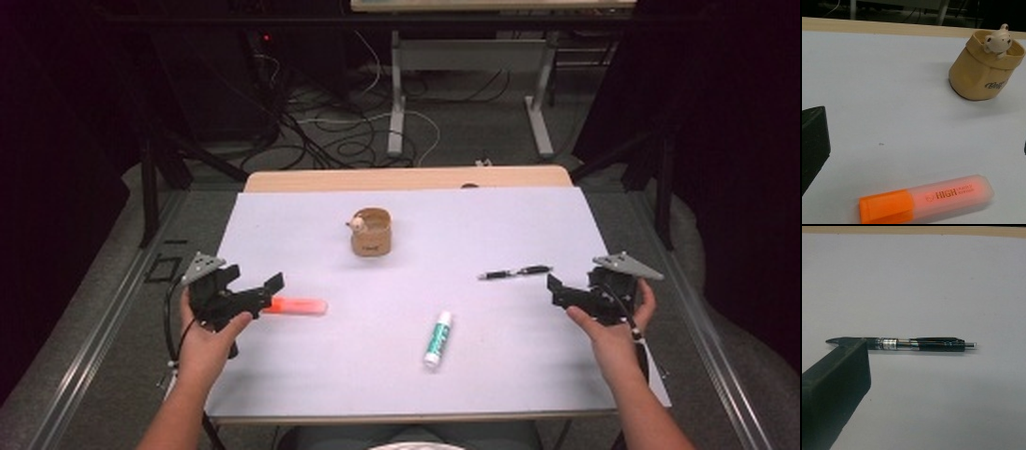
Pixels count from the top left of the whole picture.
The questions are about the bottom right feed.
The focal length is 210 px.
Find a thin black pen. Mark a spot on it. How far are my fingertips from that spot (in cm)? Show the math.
Where the fingertips would meet: at (960, 346), depth ≈ 11.2 cm
Thin black pen: at (904, 344), depth ≈ 19.9 cm
Forward = object depth - fingertip depth = 19.9 - 11.2 = 8.7 cm
Right of the fingertips ≈ -4.6 cm
Down from the fingertips ≈ 0.4 cm
Total distance = √(forward² + right² + down²) = √(8.7² + (-4.6)² + 0.4²) = 9.8 cm
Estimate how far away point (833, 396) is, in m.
0.068
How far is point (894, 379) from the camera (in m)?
0.186
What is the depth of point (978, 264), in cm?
29.7
